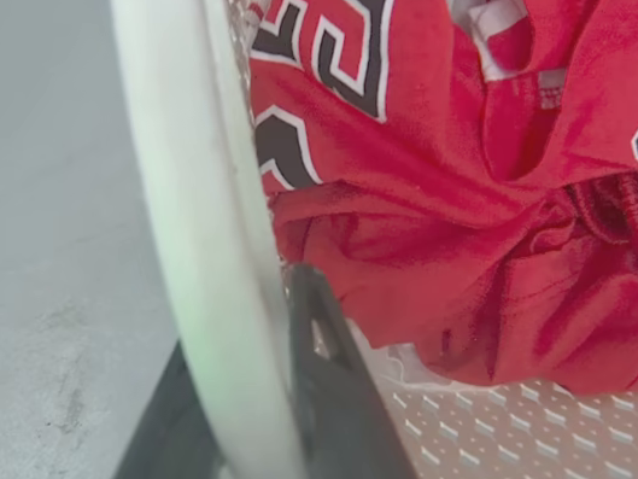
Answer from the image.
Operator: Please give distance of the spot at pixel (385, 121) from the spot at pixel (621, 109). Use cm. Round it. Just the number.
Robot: 7
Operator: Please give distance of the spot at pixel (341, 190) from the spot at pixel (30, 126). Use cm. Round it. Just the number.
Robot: 14
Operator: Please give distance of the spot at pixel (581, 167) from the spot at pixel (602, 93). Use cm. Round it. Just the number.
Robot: 2
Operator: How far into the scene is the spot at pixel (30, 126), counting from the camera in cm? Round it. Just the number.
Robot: 23
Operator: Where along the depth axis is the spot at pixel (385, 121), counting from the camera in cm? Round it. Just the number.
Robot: 17
